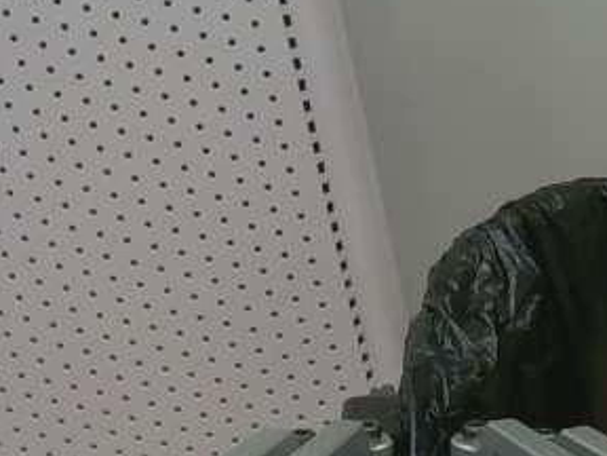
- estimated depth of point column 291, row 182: 0.550 m
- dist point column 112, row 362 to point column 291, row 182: 0.182 m
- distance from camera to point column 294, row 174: 0.549 m
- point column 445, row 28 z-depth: 1.034 m
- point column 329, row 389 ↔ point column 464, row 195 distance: 0.560 m
